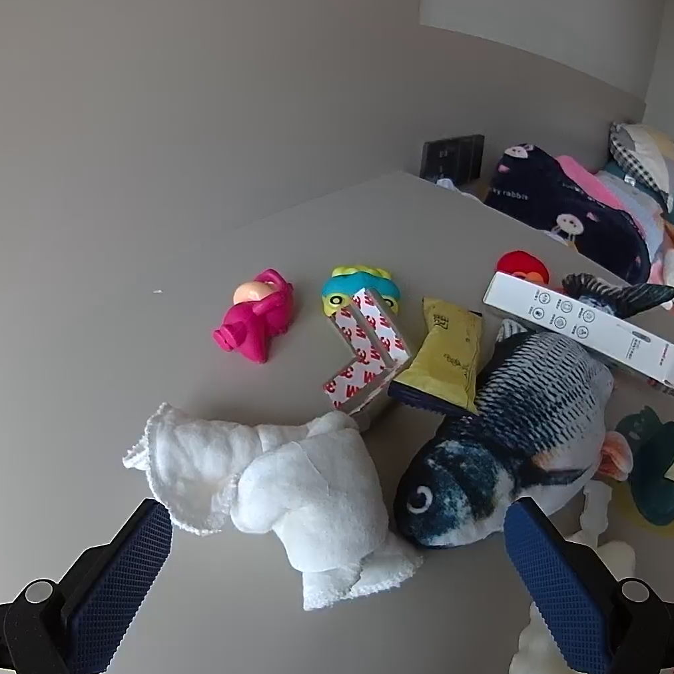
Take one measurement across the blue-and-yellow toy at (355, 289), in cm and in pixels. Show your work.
Physical size ~ 5.4 cm
Edges: (321, 292), (398, 287)
Size in pixels = sqrt((398 - 321)**2 + (292 - 287)**2) = 77 px
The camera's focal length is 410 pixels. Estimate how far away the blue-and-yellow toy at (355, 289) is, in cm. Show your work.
Distance from the camera = focal length * physical size / size in pixels = 410 * 5.4 / 77 = 28.8 cm
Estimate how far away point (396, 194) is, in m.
0.444
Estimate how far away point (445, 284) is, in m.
0.328
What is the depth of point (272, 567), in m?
0.183
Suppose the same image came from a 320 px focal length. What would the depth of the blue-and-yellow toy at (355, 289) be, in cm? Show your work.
Distance from the camera = focal length * physical size / size in pixels = 320 * 5.4 / 77 = 22.4 cm
